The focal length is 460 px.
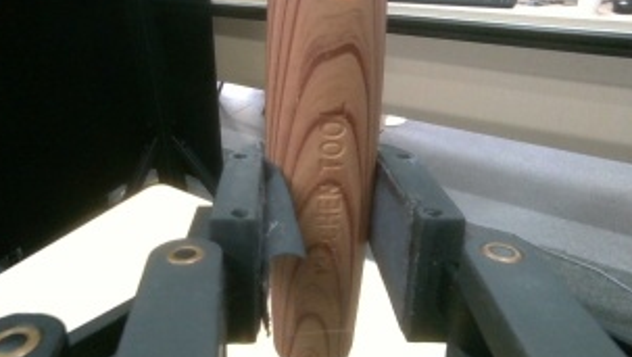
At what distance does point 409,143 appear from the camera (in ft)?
6.25

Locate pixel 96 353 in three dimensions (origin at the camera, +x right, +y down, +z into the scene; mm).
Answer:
(-31, 25, 64)

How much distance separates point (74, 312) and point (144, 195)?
0.23m

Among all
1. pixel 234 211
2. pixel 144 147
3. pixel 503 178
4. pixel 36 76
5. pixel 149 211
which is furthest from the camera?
pixel 503 178

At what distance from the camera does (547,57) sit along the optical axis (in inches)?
46.99

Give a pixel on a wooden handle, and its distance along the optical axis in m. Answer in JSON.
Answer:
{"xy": [326, 120], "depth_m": 0.089}

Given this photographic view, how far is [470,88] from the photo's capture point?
1318mm

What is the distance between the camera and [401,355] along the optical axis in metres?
0.45

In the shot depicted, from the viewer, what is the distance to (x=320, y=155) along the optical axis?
0.300ft

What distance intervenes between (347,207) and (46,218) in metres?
1.36

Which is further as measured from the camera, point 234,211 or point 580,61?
point 580,61

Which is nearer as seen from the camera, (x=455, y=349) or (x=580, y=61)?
(x=455, y=349)

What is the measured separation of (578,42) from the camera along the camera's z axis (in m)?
0.89

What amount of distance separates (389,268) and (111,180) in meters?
1.43

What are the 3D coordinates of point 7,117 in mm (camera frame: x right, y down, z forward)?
(-761, -148, 1044)

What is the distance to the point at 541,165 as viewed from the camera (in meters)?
1.74

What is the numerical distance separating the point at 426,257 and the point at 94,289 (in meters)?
0.53

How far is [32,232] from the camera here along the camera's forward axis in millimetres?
1192
